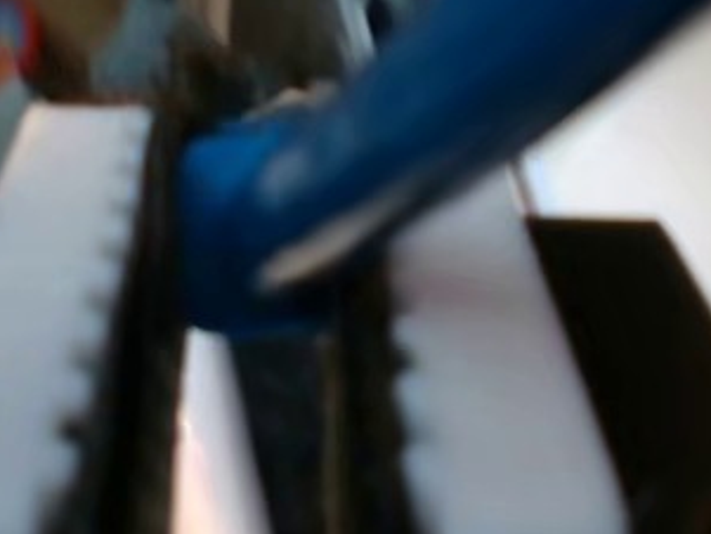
Find the distance between pixel column 1, row 1 and the camera. Tell me briefly. Close to 4.23 metres.
Need the closer of pixel column 27, row 12 and pixel column 705, row 185 to the camera. Tell me briefly. Going with pixel column 705, row 185.
What's the length of the vector from pixel column 705, row 185 to pixel column 707, row 76? Tell me briefly. Around 0.14 metres, point to point.
How much distance separates the camera from pixel column 707, row 76? Tell me briefly. The depth is 1.81 metres.
Straight-line distance, pixel column 1, row 1 to pixel column 27, row 12? Tell me briefly. Around 0.14 metres.
